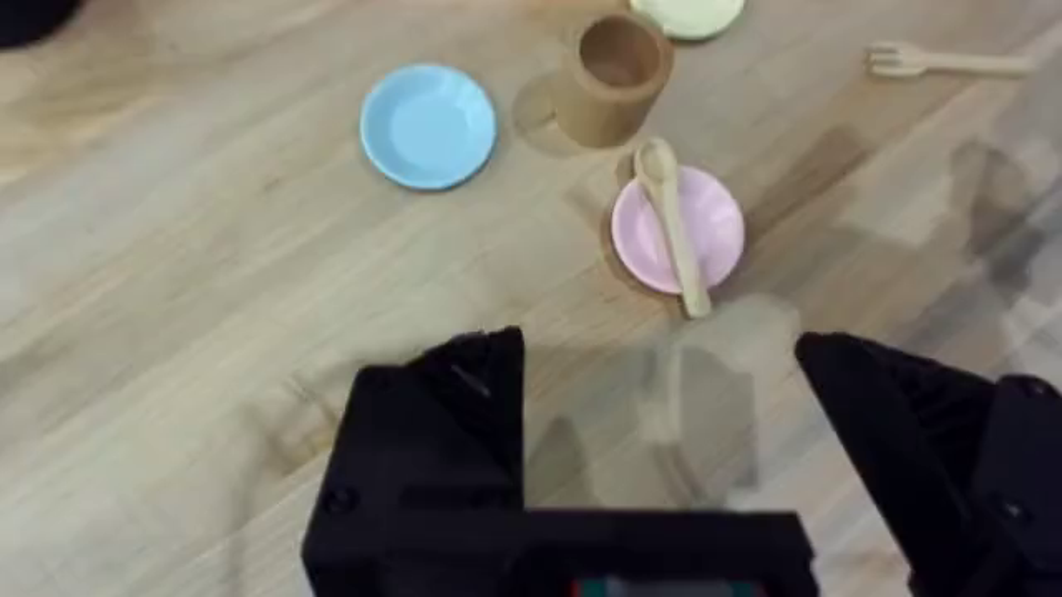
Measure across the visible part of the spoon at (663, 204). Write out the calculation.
Real size ≈ 10.8 cm
Edge pixels: (648, 139), (691, 317)
Size in pixels = √((691 - 648)² + (317 - 139)²) = 183 px
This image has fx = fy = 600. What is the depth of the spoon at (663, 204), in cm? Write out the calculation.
Distance from the camera = focal length × real size / size in pixels = 600 × 10.8 / 183 = 35.4 cm
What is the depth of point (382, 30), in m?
0.378
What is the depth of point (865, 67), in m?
0.399
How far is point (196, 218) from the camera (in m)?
0.345
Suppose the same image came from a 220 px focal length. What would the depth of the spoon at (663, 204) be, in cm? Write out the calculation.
Distance from the camera = focal length × real size / size in pixels = 220 × 10.8 / 183 = 13.0 cm
